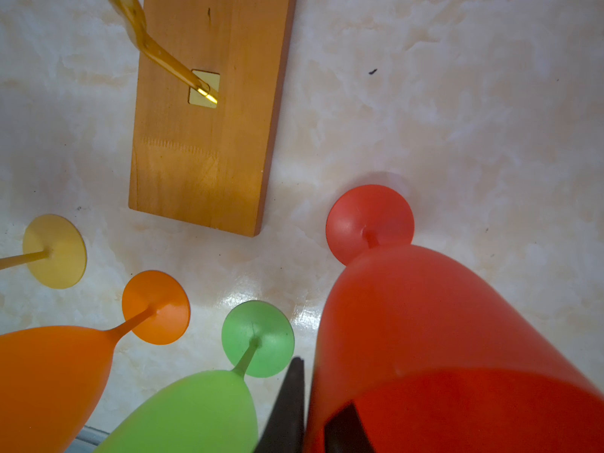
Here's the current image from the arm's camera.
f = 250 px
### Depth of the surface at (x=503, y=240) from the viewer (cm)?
~21.0cm

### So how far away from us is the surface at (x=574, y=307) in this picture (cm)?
~20.7cm

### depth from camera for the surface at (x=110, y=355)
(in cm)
~19.4cm

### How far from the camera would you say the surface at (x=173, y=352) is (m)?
~0.271m

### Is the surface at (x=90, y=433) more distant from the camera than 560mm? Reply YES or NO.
NO

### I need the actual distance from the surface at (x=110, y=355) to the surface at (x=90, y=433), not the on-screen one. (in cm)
~20.0cm

